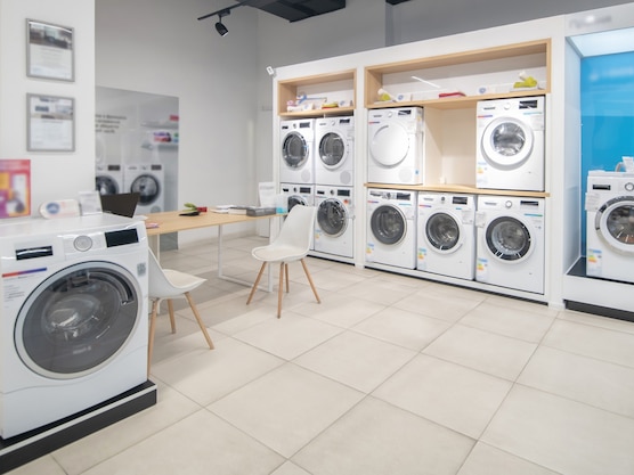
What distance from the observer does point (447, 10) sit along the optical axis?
554cm

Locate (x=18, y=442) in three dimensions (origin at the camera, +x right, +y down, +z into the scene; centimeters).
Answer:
(-124, 86, 196)

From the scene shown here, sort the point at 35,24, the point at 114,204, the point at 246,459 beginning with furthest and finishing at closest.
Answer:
the point at 114,204, the point at 35,24, the point at 246,459

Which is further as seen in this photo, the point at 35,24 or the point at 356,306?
the point at 356,306

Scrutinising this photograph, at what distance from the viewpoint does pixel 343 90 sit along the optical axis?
20.0ft

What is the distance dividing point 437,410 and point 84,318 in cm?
179

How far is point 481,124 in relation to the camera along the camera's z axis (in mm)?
4264

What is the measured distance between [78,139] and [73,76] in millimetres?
342

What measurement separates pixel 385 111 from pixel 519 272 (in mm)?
2193

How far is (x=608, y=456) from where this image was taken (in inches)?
78.4

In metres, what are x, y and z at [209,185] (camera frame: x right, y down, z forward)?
(-1.64, -0.80, 7.09)

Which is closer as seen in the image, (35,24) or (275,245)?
(35,24)

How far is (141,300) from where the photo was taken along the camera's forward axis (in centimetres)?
234

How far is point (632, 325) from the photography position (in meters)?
3.58

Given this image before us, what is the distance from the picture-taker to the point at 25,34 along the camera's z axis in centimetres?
244

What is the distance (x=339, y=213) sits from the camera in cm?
562

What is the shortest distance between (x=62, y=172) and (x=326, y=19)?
5.17 m

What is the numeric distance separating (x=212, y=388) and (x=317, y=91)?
4.79 meters

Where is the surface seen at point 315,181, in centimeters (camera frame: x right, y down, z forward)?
(-2, -70, 579)

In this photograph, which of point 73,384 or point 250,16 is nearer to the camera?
point 73,384

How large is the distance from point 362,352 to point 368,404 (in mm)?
673

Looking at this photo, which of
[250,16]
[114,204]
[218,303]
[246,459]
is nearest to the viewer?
[246,459]

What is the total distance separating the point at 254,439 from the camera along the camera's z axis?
7.02ft
